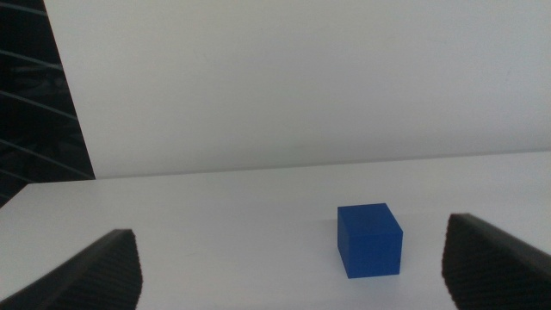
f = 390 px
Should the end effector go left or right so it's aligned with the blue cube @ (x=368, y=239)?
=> Right, as far as I can tell.
